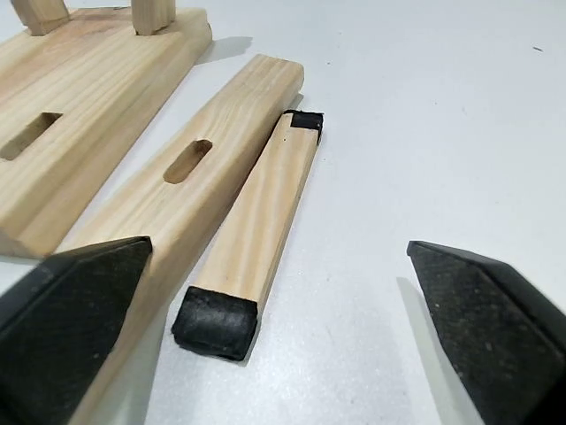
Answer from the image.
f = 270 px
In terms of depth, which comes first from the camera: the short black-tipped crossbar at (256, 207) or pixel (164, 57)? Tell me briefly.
Closer: the short black-tipped crossbar at (256, 207)

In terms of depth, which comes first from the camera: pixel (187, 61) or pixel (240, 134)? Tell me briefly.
Closer: pixel (240, 134)

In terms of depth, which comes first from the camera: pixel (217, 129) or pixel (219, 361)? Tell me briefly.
Closer: pixel (219, 361)

